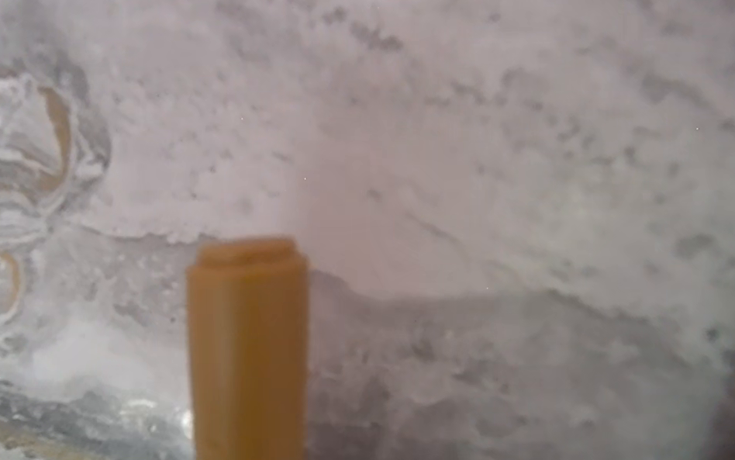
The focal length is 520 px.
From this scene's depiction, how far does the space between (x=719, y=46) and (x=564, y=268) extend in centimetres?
2.7

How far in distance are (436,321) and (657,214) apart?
29 millimetres

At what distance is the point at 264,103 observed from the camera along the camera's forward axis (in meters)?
0.07

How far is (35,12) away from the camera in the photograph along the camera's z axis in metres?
0.07

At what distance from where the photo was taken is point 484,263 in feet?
0.25

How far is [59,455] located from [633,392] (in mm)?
96

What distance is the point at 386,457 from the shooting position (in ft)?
0.27

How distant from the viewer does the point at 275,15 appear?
0.07 metres

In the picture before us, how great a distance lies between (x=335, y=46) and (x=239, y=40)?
13 mm

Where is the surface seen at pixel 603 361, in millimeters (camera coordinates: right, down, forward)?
(31, 17, 79)

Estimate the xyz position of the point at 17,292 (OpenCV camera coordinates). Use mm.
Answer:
(-61, 10, 80)

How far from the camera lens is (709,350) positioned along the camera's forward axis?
0.08 metres

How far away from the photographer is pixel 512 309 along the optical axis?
0.256 ft

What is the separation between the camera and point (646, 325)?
0.08 m

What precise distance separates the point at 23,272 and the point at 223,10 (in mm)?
52

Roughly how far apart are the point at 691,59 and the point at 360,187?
0.04m

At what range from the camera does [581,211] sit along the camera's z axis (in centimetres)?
7.5

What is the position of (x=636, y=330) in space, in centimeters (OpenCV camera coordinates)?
(3.4, 1.3, 7.8)
